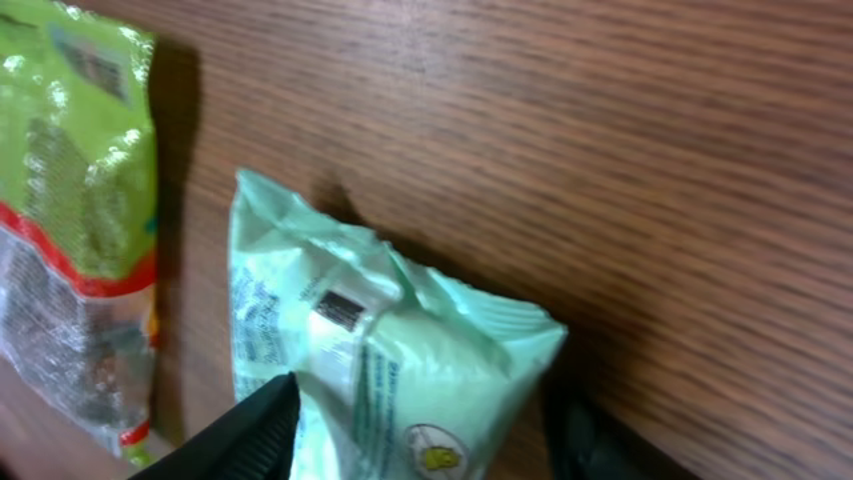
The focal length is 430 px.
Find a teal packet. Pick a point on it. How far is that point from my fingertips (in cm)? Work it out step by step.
Where the fingertips would meet: at (421, 397), depth: about 9.5 cm
Teal packet: at (419, 354), depth: about 7.7 cm
Ahead = object depth - fingertip depth = 7.7 - 9.5 = -1.8 cm
Right of the fingertips: about 0.0 cm
Down from the fingertips: about -1.4 cm
Total distance = sqrt(ahead^2 + right^2 + down^2) = sqrt((-1.8)^2 + 0.0^2 + (-1.4)^2) = 2.3 cm
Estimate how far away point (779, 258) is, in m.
0.070
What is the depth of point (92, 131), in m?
0.136
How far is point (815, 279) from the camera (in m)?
0.068
